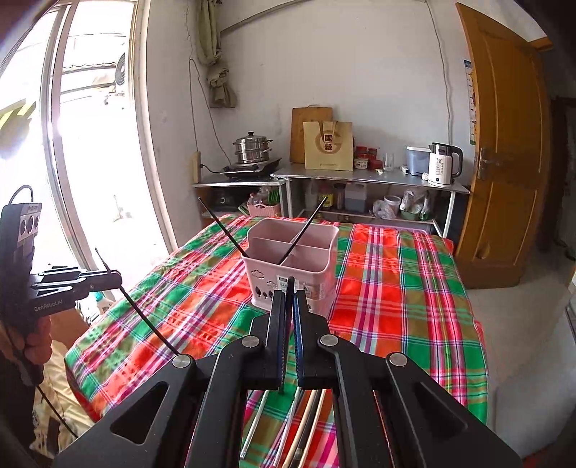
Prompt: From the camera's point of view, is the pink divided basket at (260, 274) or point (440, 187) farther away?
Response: Point (440, 187)

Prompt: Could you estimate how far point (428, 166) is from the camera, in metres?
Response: 1.140 metres

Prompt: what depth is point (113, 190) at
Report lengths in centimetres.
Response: 285.1 centimetres

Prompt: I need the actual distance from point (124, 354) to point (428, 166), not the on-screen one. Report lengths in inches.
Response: 64.2 inches

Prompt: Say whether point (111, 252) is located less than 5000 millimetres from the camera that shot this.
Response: Yes

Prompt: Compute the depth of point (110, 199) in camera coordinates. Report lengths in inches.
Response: 114.3 inches

